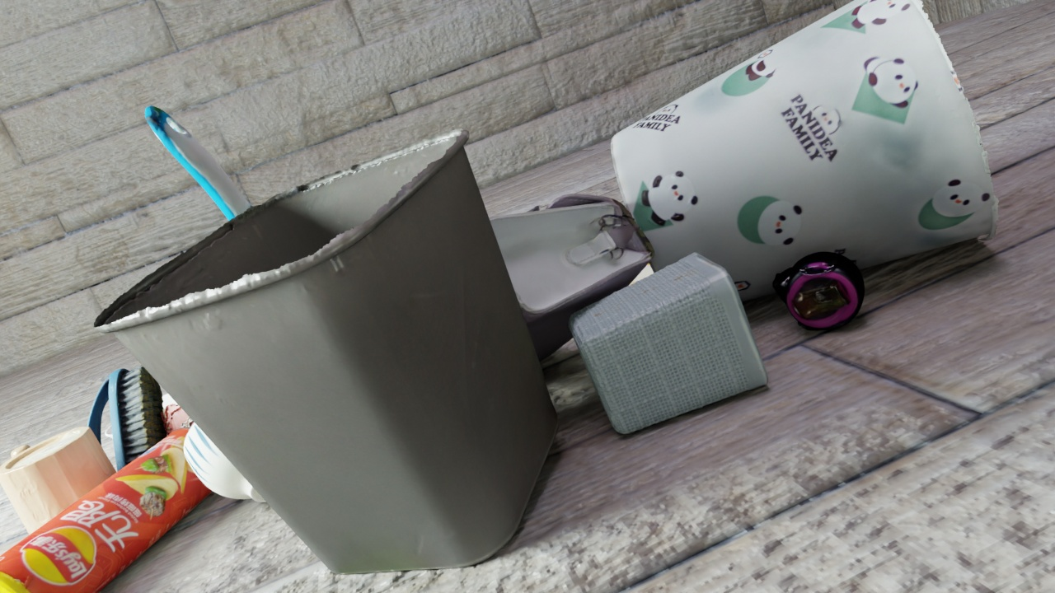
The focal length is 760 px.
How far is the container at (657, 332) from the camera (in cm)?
54.8
